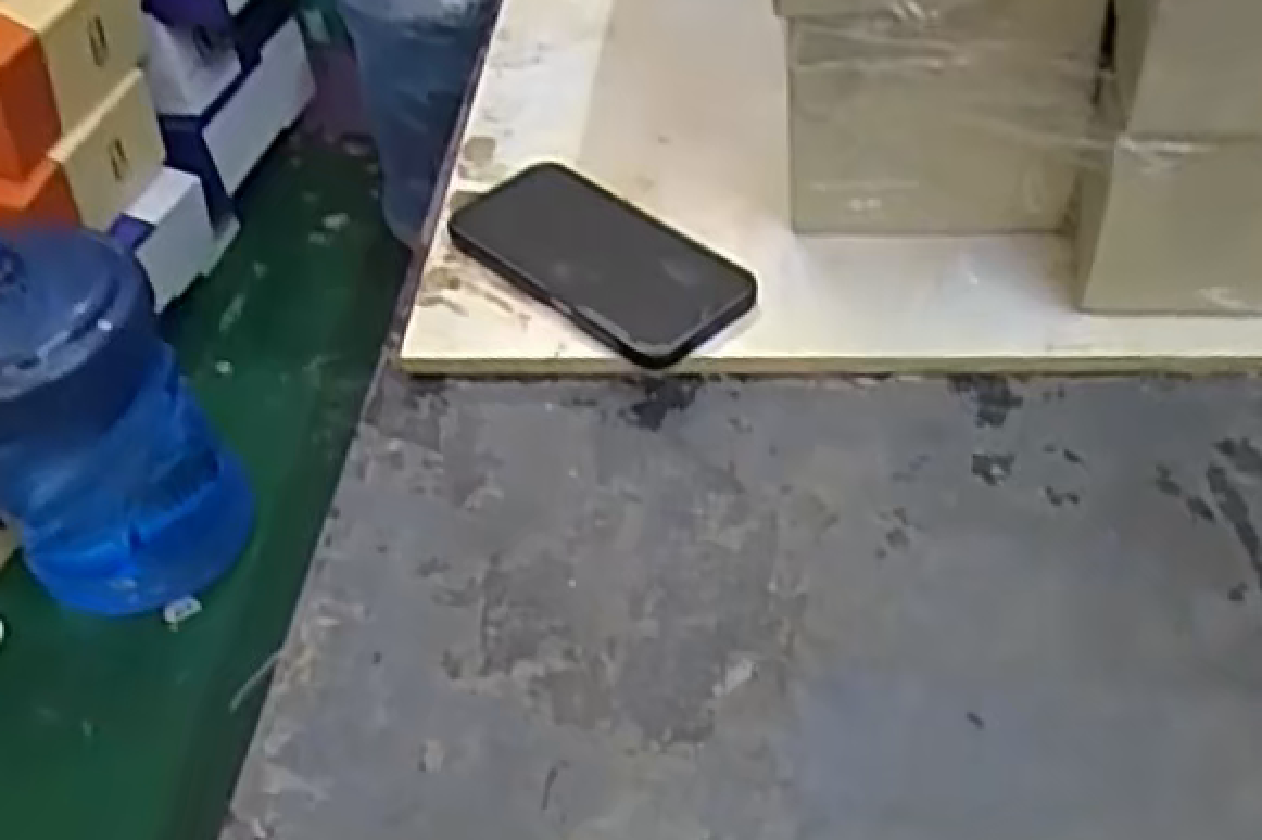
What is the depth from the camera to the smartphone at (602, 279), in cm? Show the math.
Edge pixels: (479, 193), (717, 336)
True span parallel to the image plane ≈ 14.5 cm
Apparent span = √((717 − 479)² + (336 − 193)²) = 278 px
Focal length ≈ 1260 px
Depth = focal length × true span ÷ apparent span = 1260 × 14.5 ÷ 278 = 65.7 cm
